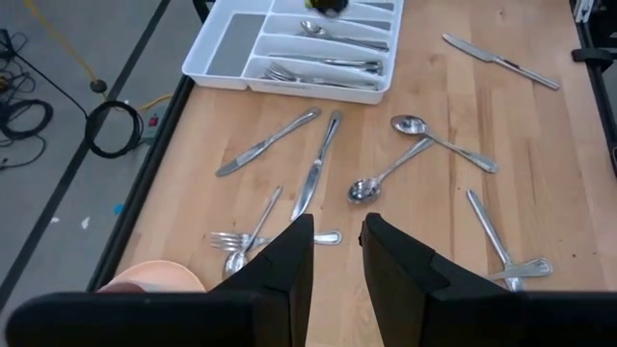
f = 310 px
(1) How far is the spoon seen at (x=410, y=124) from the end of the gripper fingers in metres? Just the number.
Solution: 0.449
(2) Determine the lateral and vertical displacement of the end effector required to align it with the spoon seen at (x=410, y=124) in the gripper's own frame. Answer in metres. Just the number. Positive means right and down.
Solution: (0.152, 0.040)
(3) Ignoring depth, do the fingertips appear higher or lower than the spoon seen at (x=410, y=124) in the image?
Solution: lower
